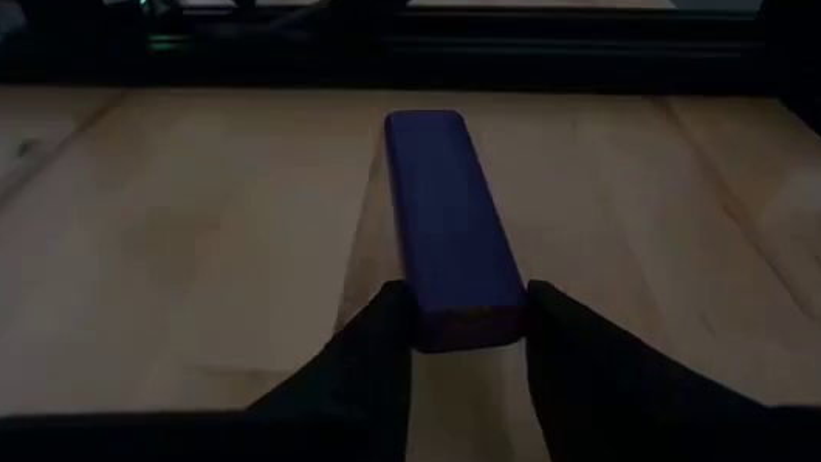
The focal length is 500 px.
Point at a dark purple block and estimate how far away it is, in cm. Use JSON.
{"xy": [460, 268], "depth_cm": 10.4}
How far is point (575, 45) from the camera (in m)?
0.261
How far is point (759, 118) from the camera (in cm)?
23.7
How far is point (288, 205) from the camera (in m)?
0.187
